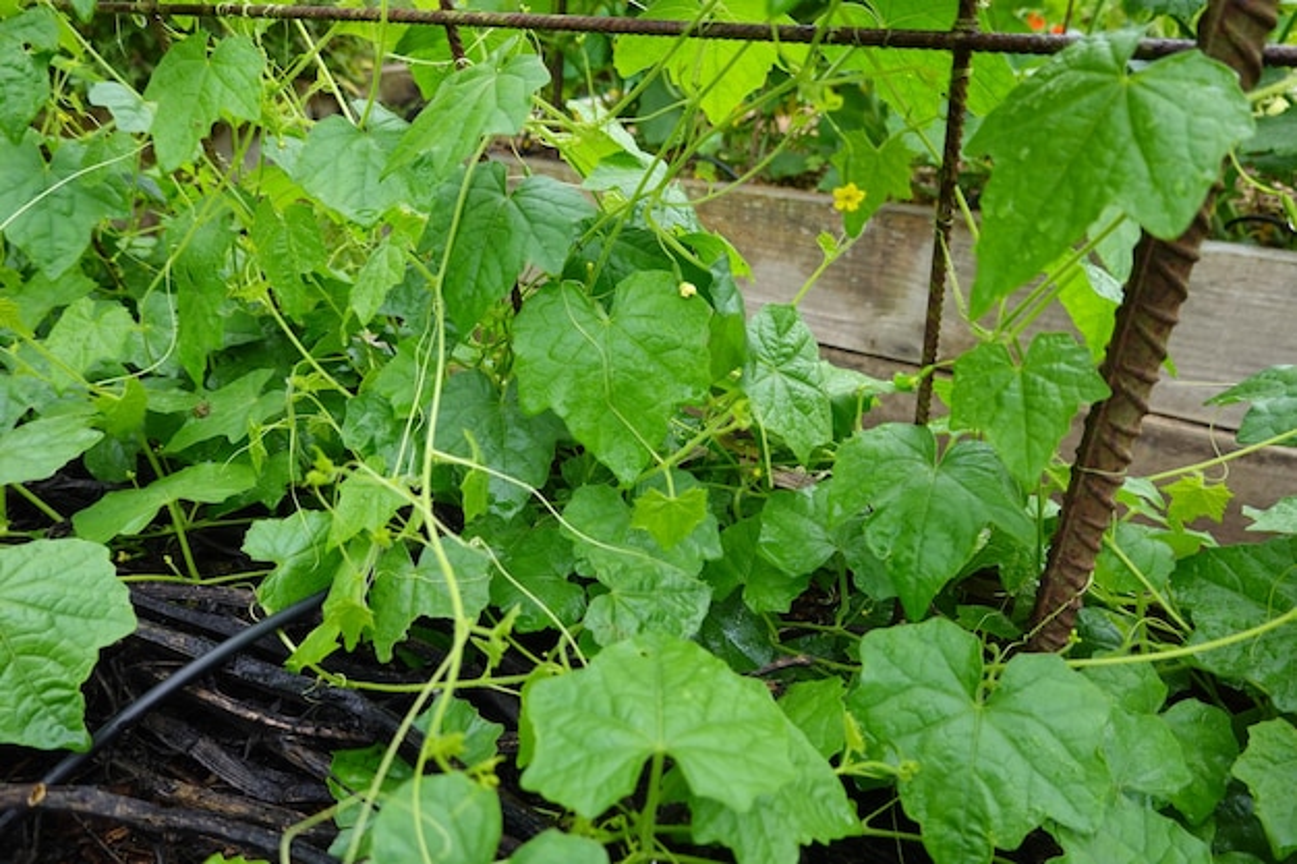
(1) Along the viewing direction, how far away is the young leaf located at <1099, 152>?
Solution: 18.6 inches
